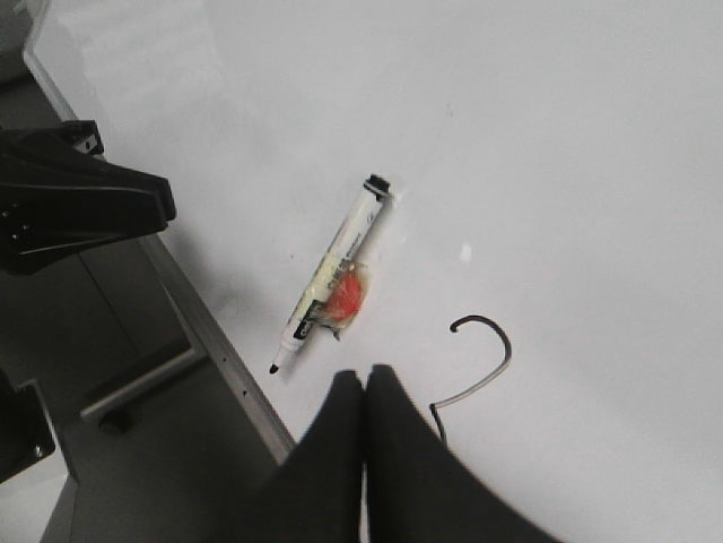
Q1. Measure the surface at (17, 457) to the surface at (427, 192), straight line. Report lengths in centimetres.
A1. 40.6

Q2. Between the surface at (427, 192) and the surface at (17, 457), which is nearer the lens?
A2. surface at (427, 192)

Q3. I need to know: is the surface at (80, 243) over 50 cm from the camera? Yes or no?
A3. no

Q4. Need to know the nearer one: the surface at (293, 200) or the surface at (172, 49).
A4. surface at (293, 200)

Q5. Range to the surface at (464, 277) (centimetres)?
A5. 29.6

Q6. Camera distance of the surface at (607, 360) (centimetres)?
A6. 24.5

